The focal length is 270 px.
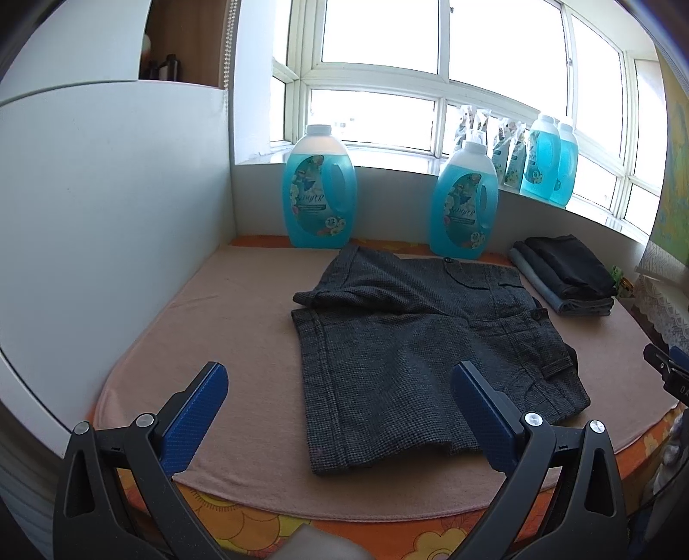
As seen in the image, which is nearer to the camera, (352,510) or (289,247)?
(352,510)

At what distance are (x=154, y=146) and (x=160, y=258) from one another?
19.1 cm

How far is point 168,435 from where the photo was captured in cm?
5.9

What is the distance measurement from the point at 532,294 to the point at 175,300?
718 millimetres

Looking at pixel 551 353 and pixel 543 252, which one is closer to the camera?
pixel 551 353

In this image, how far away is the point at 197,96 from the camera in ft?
1.189

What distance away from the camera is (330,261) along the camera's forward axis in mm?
539

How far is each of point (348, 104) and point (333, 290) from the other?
1155mm

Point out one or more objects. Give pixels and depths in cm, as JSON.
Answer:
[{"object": "pink bench", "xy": [241, 310], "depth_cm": 38.8}]

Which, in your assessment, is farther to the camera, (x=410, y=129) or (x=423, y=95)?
(x=410, y=129)

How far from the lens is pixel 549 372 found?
0.256 m

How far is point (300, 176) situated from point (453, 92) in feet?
3.546

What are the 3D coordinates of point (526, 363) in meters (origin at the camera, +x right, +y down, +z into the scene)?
(0.252, 0.105, 0.281)

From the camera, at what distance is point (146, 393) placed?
237mm

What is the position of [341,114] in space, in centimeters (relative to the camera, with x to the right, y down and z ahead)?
(1.4, -86.9, 114.7)

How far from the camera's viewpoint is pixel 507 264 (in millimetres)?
585

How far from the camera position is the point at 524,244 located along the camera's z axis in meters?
0.580

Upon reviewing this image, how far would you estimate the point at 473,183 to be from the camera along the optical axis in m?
0.490
